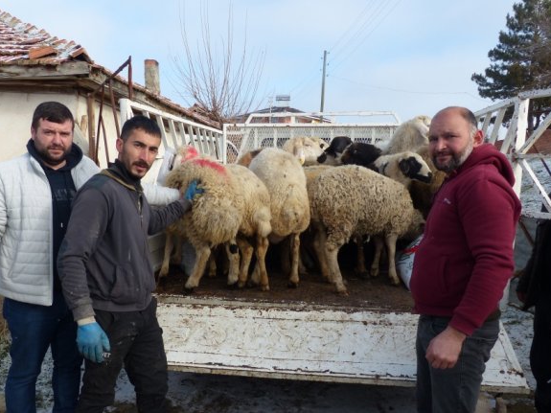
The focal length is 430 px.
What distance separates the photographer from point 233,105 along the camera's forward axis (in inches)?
681

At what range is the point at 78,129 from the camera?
5346 millimetres

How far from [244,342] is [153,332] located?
2.53ft

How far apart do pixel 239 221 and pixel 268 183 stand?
71 cm

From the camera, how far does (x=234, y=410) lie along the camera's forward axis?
11.5 feet

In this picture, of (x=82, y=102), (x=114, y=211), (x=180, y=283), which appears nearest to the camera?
(x=114, y=211)

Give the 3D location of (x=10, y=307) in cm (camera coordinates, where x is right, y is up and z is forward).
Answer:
(-160, -61, 252)

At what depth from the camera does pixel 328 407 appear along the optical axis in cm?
357

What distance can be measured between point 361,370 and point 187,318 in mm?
1317

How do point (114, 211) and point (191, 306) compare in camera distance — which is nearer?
point (114, 211)

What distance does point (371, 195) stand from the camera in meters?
4.35

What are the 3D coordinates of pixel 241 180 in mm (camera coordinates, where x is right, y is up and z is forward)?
(-314, 241, 3973)

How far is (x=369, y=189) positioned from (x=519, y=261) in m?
3.72

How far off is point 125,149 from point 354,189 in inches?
100

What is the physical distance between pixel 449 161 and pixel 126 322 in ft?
6.09

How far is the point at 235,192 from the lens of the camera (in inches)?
149

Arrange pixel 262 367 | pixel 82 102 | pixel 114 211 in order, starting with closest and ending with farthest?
1. pixel 114 211
2. pixel 262 367
3. pixel 82 102

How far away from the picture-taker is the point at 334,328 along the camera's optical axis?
3133 millimetres

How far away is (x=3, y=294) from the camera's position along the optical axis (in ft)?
8.12

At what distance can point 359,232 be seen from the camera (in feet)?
14.5

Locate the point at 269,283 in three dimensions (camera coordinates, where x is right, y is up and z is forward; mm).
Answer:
(-60, -771, 4310)
